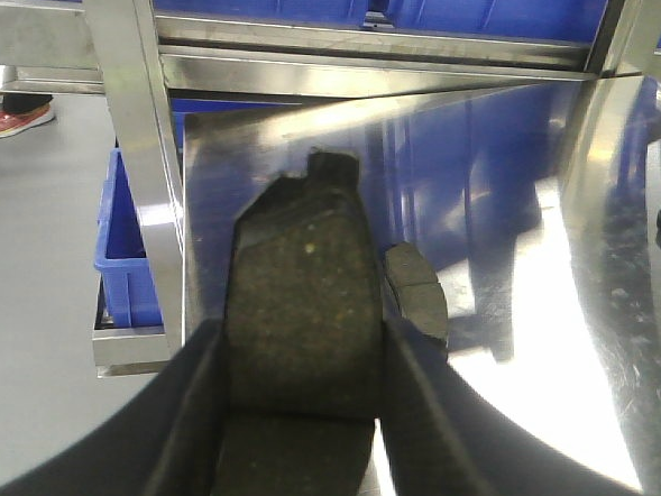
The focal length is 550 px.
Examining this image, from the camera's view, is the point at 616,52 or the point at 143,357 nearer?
the point at 616,52

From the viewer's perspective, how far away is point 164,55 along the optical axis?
584 millimetres

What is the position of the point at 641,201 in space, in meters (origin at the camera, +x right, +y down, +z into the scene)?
(0.284, -0.043, 0.521)

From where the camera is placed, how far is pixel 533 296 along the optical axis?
424mm

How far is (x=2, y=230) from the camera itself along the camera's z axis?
1706 millimetres

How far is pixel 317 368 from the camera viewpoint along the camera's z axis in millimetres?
114

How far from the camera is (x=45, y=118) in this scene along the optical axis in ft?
7.465

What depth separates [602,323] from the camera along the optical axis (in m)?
0.406

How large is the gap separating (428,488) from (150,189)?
645 mm

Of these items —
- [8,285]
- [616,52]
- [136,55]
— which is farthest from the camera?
[8,285]

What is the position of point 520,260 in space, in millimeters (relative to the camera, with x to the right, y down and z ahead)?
(152, 10, 453)

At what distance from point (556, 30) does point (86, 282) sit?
132.5cm

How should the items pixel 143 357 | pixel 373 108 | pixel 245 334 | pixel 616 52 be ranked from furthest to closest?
pixel 143 357 → pixel 616 52 → pixel 373 108 → pixel 245 334

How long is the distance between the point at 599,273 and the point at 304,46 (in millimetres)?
420

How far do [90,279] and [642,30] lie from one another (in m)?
1.413

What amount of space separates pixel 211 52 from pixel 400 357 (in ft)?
1.898

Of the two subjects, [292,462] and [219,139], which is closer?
[292,462]

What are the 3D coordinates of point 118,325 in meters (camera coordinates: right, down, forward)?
(-0.395, 0.145, 1.025)

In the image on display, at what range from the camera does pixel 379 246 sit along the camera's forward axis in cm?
46.2

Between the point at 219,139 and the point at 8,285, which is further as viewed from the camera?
the point at 8,285

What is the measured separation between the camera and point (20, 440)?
3.875ft

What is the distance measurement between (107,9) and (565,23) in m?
0.604

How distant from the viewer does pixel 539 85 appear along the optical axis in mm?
711
